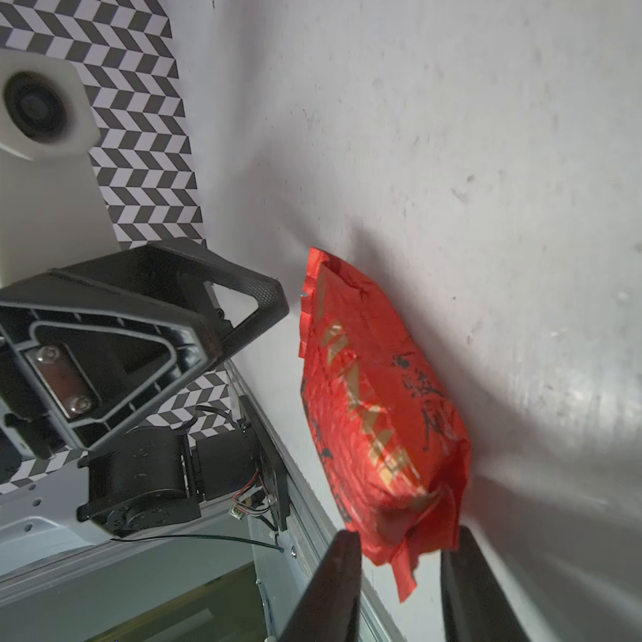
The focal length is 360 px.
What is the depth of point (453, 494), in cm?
8.4
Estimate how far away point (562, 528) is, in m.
0.08
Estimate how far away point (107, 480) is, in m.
0.32
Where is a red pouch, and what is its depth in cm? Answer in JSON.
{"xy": [385, 422], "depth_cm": 8.3}
